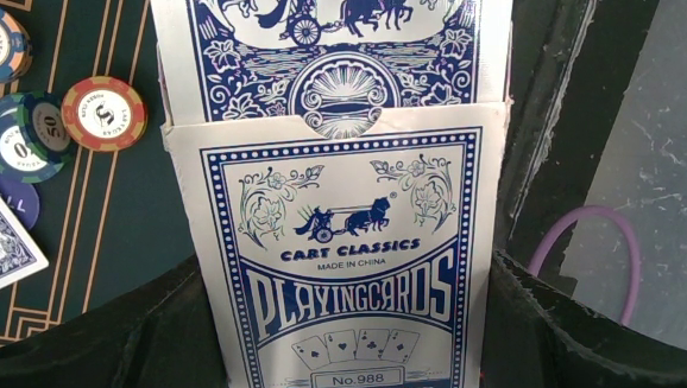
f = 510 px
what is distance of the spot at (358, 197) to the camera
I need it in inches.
4.1 inches
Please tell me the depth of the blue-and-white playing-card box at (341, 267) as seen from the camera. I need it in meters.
0.111 meters
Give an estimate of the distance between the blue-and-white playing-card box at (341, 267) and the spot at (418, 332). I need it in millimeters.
33 millimeters
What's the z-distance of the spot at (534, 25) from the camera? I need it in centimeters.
31.8 centimeters
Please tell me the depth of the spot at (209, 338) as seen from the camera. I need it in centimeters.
8.1 centimeters
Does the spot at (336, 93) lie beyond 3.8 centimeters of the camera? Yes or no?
Yes
